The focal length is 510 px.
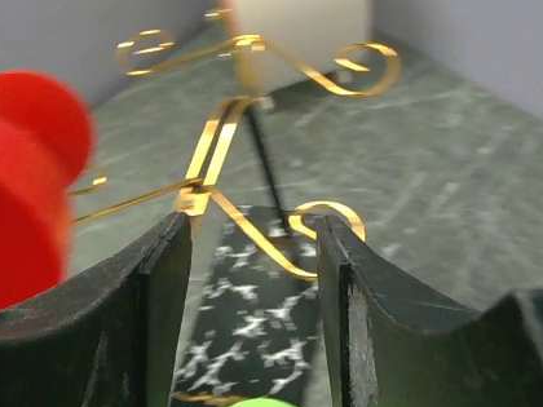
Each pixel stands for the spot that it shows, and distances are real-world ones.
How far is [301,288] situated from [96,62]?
49.9 cm

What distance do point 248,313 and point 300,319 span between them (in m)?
0.060

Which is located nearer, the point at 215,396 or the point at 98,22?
the point at 215,396

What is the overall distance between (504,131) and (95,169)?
588mm

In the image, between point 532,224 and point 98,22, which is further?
point 98,22

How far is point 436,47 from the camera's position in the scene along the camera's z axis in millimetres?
740

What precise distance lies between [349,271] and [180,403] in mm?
514

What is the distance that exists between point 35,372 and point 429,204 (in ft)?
2.078

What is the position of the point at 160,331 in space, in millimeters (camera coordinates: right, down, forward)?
(-24, 27, 111)

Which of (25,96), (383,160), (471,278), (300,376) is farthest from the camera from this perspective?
(383,160)

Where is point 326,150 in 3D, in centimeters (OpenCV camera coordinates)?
(7.7, -7.5, 71.1)

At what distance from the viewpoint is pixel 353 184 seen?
67.8 centimetres

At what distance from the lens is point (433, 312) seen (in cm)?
7.6

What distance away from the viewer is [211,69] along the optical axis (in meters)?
0.827

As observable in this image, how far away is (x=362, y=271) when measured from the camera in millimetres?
97

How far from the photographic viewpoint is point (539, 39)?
0.597m

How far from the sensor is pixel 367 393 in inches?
3.02

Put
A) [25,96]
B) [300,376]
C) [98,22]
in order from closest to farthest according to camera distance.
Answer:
[25,96] → [300,376] → [98,22]

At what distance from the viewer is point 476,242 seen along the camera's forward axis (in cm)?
61.2

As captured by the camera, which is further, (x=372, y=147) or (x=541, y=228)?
(x=372, y=147)

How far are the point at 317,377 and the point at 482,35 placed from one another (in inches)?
19.02

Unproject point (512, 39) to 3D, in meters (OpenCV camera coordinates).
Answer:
(0.308, -0.209, 0.628)

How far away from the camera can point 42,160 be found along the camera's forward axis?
0.173m
